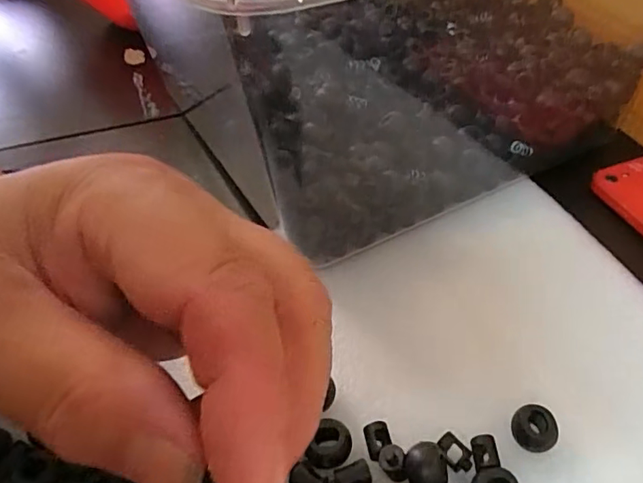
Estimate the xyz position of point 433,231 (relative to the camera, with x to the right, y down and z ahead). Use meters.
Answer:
(0.066, -0.006, 0.285)

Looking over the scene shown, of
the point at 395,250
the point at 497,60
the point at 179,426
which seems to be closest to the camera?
the point at 179,426

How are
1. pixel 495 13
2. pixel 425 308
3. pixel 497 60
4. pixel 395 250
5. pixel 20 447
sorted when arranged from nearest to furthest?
1. pixel 20 447
2. pixel 425 308
3. pixel 395 250
4. pixel 497 60
5. pixel 495 13

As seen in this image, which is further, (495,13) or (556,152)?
(495,13)

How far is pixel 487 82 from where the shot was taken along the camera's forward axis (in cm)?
33.8

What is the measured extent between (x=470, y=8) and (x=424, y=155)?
181 mm

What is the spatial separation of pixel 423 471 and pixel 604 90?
255 millimetres

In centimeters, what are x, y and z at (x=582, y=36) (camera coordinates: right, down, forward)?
(18.1, -14.2, 32.7)

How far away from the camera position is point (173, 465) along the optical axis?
0.332 feet

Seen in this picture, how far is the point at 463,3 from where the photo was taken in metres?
0.390

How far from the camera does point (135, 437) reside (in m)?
0.103

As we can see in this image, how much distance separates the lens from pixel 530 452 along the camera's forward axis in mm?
192

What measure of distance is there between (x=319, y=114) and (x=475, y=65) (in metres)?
0.145

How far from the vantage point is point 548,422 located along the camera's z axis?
0.191 metres

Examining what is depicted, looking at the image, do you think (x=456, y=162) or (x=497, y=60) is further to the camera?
(x=497, y=60)

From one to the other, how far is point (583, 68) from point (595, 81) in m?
0.014

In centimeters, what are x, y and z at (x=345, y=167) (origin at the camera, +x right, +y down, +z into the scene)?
(1.4, -3.8, 26.0)

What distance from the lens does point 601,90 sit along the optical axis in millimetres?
295

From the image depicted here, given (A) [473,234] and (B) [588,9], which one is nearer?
(A) [473,234]

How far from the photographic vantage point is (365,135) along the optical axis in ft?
0.946

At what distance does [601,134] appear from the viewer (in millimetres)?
322
